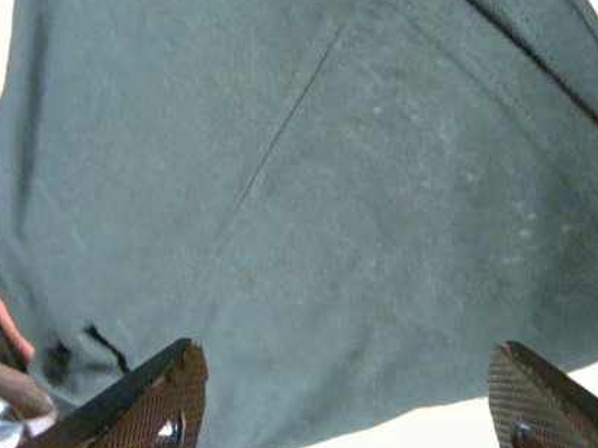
> What's the approach distance from the fingertips to the black garment at column 328, row 166 in centimeters? Roughly is fine.
12
